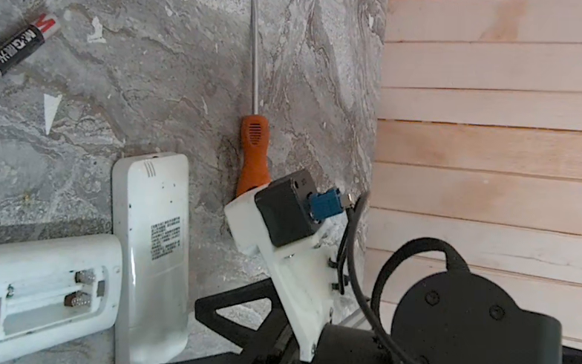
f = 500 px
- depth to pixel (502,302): 0.208 m
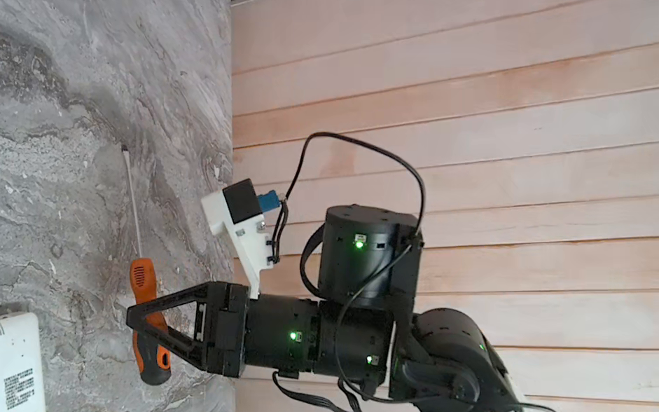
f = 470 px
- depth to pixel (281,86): 0.853 m
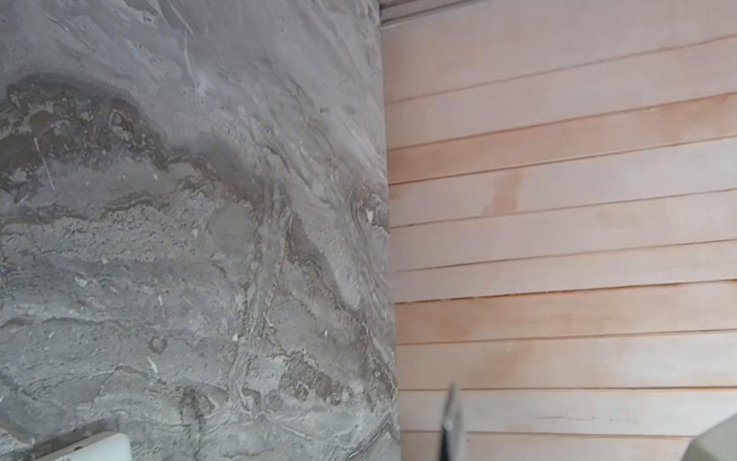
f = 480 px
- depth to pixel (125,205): 0.347 m
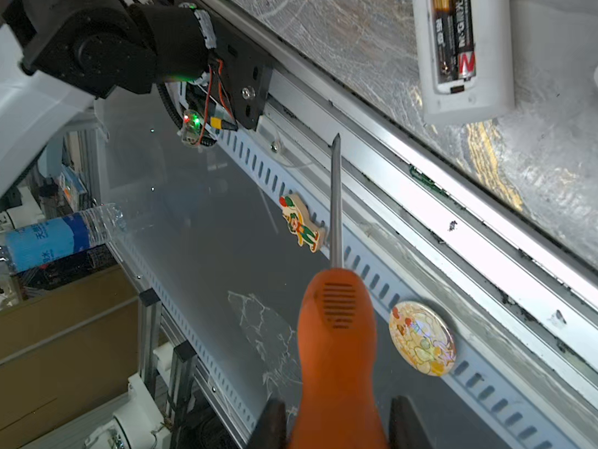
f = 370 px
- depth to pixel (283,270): 0.390 m
